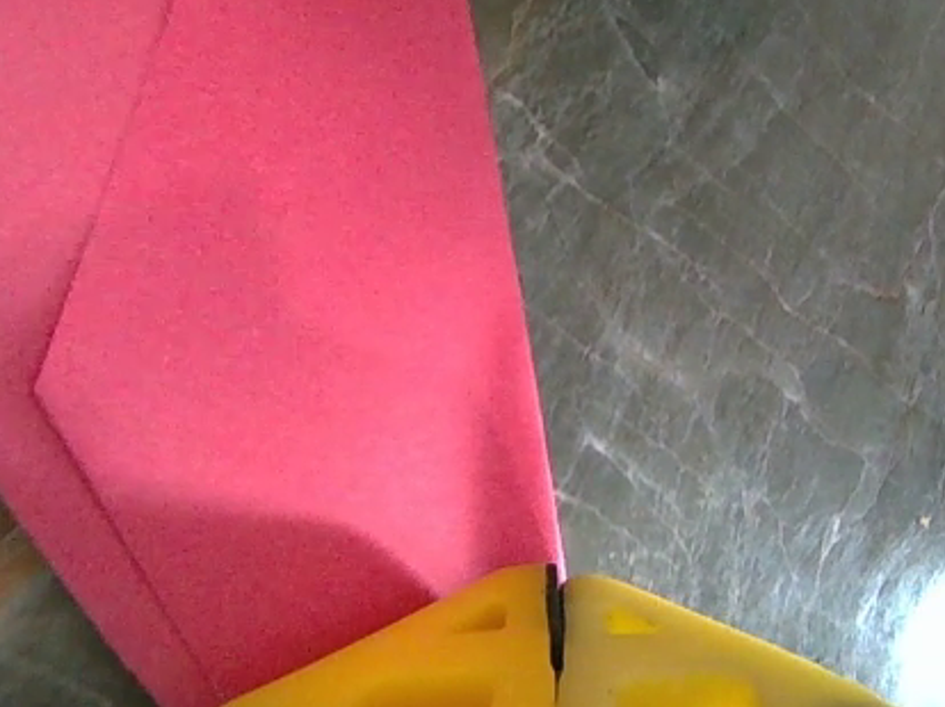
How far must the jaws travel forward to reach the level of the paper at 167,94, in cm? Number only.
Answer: 0.7
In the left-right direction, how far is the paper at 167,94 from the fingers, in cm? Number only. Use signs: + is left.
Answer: 3.5
